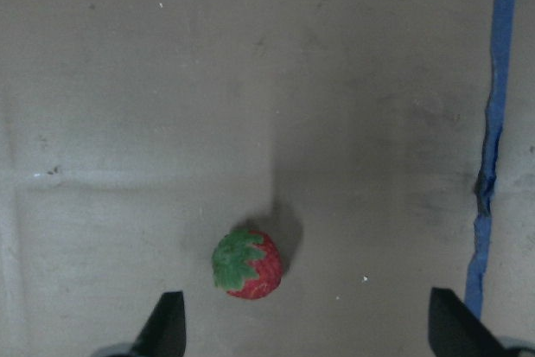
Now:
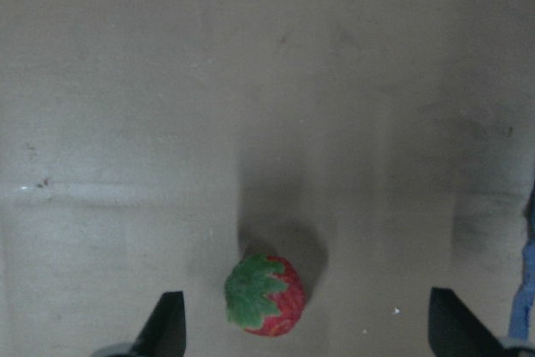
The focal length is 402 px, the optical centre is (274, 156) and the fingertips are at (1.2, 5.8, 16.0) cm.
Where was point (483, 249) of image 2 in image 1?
[439, 222]
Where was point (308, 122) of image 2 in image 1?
[283, 113]
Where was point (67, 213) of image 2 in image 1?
[75, 197]
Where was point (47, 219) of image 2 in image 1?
[56, 202]
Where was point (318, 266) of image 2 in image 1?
[295, 239]
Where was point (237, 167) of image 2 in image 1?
[222, 153]
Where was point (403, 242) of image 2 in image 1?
[369, 217]
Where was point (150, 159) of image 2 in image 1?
[147, 148]
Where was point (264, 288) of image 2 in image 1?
[245, 256]
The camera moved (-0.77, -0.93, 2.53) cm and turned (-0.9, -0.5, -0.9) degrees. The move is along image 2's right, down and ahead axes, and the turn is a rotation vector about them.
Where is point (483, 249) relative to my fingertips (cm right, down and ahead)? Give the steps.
Match in image 1: (439, 222)
Lens distortion: small
Corrected for the turn = (439, 222) rotated by (0.9, 0.5, 0.9) degrees = (442, 218)
Disparity in x = 442 - 483 = -41 px
Pixels from centre = 442 - 274 = 168 px
Depth = (focal length · move right - pixels from centre · move ahead) / disparity = (402 · (-0.77) - 168 · 2.53) / (-41) = (-309.54 - 425.04) / (-41) = -734.58 / (-41) = 17.9 cm
Right of the camera = (x - centre x) · depth / focal length = (483 - 274) · 17.9 / 402 = 9.3 cm
Down from the camera = (y - centre y) · depth / focal length = (249 - 156) · 17.9 / 402 = 4.1 cm
Offset = (right, down, depth) - fingertips = (9.3, 4.1, 17.9) - (1.2, 5.8, 16.0) = (8.1, -1.7, 1.9) cm
If I closed now, would that point be between the fingertips? no
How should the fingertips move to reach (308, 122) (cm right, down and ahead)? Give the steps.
Match in image 1: (283, 113)
Lens distortion: small
Corrected for the turn = (283, 113) rotated by (0.9, 0.5, 0.9) degrees = (287, 107)
Disparity in x = 287 - 308 = -21 px
Pixels from centre = 287 - 274 = 13 px
Depth = (focal length · move right - pixels from centre · move ahead) / disparity = (402 · (-0.77) - 13 · 2.53) / (-21) = (-309.54 - 32.89) / (-21) = -342.43 / (-21) = 16.3 cm
Right of the camera = (x - centre x) · depth / focal length = (308 - 274) · 16.3 / 402 = 1.4 cm
Down from the camera = (y - centre y) · depth / focal length = (122 - 156) · 16.3 / 402 = -1.4 cm
Offset = (right, down, depth) - fingertips = (1.4, -1.4, 16.3) - (1.2, 5.8, 16.0) = (0.2, -7.2, 0.3) cm
If I closed now, would that point be between the fingertips? no
